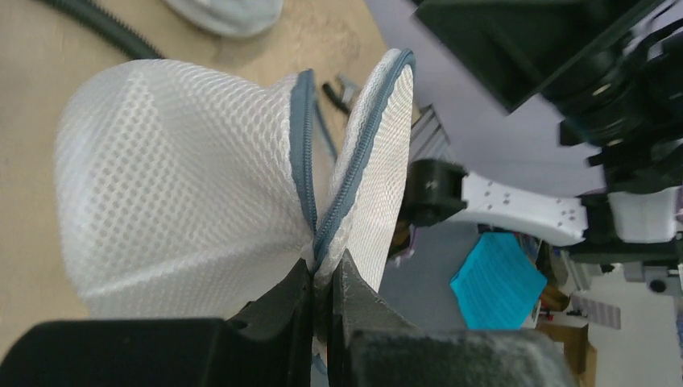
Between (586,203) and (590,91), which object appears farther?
(586,203)

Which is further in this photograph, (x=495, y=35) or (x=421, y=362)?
(x=495, y=35)

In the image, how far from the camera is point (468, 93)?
0.680 m

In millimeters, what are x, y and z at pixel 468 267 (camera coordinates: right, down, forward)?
(260, 150, 738)

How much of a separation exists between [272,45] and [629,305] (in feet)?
8.474

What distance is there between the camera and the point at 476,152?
74.5 cm

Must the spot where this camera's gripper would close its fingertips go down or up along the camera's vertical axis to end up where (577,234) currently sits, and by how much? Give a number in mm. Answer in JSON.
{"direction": "down", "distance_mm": 26}

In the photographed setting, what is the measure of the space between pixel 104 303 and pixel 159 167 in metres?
0.060

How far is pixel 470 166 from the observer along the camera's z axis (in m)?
0.773

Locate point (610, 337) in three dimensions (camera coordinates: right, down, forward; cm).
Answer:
(169.3, 89.9, 219.2)

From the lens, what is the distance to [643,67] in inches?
9.51

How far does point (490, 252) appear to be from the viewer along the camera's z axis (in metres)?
0.810

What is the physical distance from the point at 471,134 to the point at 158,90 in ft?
2.210

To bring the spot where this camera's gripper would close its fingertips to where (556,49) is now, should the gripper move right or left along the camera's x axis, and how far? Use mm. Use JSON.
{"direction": "right", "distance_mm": 124}

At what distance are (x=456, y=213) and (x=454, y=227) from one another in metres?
0.293

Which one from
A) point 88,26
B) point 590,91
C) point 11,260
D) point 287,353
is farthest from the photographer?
point 88,26

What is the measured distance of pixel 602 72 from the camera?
23.0 centimetres

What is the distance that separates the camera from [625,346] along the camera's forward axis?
7.082 feet

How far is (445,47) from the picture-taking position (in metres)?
0.194

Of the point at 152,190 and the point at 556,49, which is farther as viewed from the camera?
the point at 556,49

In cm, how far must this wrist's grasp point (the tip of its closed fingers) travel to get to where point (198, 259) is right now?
6.0

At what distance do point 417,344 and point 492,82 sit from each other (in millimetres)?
204

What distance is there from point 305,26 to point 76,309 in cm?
45.8

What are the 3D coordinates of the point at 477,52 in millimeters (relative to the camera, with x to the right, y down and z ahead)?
(74, -81, 194)

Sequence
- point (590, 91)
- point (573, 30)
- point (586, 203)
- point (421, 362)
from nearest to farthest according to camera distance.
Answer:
point (421, 362)
point (573, 30)
point (590, 91)
point (586, 203)

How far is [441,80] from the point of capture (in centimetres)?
69.1

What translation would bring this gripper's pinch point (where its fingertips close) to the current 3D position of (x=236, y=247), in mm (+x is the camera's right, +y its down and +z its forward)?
(-43, -2, 11)
